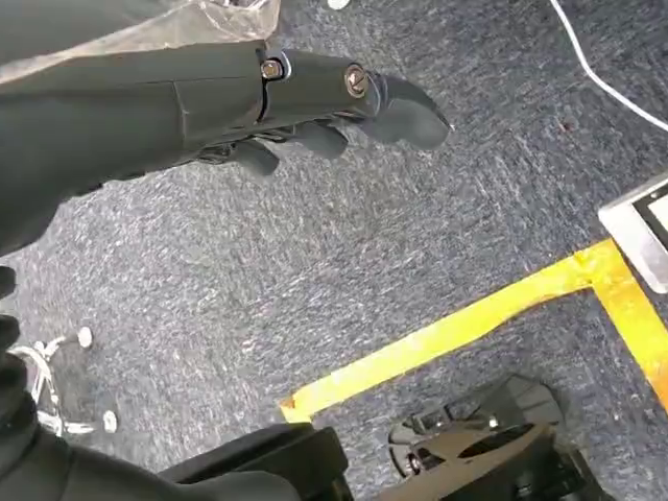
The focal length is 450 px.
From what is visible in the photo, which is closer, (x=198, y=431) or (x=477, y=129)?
(x=477, y=129)

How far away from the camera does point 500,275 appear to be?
57.9 centimetres

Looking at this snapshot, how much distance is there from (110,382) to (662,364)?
3.163 ft

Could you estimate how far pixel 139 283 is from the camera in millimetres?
921

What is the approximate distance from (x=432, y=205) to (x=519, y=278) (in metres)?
0.151

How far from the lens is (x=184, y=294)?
85.7 centimetres

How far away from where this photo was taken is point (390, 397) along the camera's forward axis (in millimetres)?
637

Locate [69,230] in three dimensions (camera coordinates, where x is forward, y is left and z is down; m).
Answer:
(1.054, 0.637, -0.049)

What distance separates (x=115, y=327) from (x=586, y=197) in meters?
0.901

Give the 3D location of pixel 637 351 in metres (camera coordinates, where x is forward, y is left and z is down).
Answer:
(0.501, -0.337, 0.112)

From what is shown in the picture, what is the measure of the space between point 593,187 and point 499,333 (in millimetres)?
209

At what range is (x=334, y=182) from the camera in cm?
71.2

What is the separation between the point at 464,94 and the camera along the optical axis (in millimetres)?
620

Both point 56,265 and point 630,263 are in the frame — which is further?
point 56,265

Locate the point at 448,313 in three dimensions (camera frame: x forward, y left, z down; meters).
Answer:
(0.608, -0.154, 0.085)

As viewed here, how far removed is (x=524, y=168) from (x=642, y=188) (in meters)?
0.129

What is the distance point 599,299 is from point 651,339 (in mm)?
65

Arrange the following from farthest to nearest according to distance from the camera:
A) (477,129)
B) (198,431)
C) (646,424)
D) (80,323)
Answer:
1. (80,323)
2. (198,431)
3. (477,129)
4. (646,424)

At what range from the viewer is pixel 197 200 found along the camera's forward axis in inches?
33.68

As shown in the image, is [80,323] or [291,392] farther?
[80,323]

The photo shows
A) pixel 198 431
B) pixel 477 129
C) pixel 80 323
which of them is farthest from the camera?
pixel 80 323

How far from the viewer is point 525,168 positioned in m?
0.575

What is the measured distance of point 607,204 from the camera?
0.526 metres
